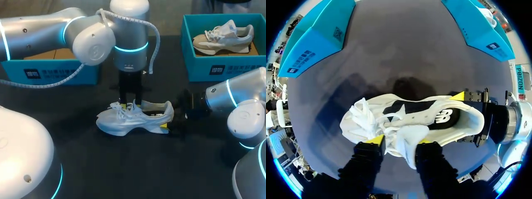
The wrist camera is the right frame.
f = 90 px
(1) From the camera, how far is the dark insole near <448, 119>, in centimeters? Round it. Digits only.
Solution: 17
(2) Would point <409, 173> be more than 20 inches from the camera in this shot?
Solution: no
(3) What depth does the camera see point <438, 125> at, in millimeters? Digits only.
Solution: 173
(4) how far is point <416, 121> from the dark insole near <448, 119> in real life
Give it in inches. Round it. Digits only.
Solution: 4
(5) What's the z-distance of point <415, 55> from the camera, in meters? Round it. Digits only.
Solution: 0.19
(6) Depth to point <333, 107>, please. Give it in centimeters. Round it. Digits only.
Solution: 21
